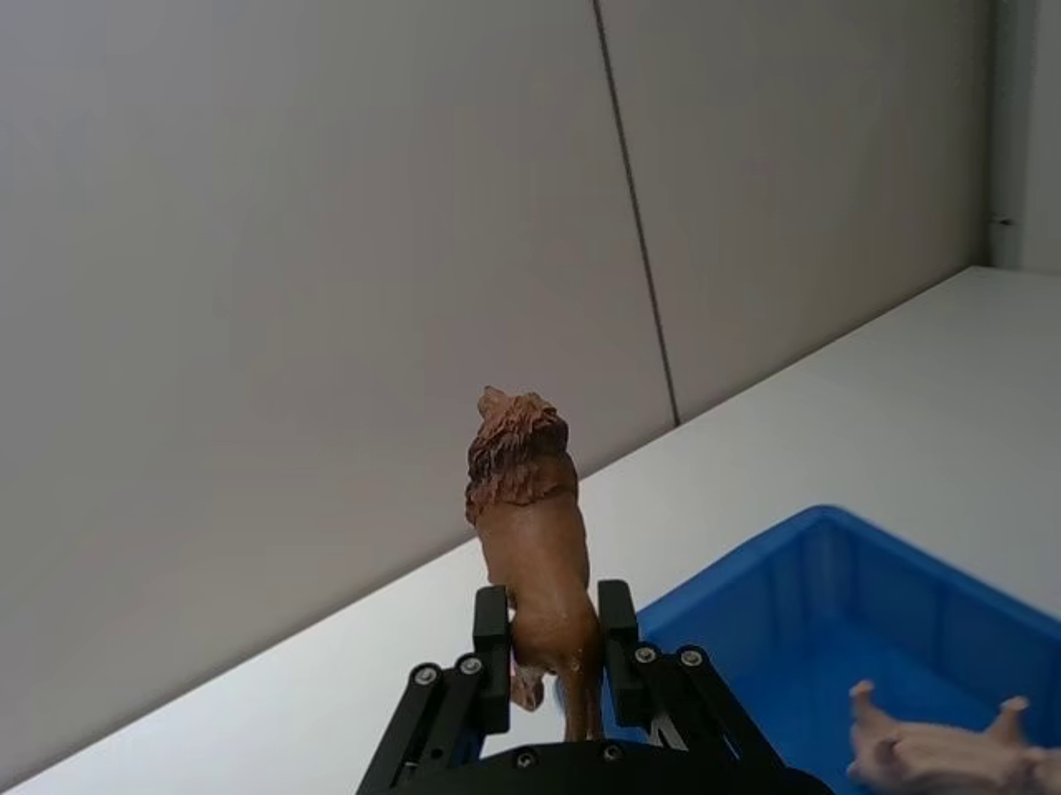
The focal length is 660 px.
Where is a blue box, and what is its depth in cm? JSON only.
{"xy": [826, 603], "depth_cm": 35.6}
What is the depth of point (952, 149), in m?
0.656
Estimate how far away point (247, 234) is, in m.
0.394
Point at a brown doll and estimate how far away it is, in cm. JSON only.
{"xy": [521, 497], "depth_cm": 17.4}
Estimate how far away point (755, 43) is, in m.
0.519
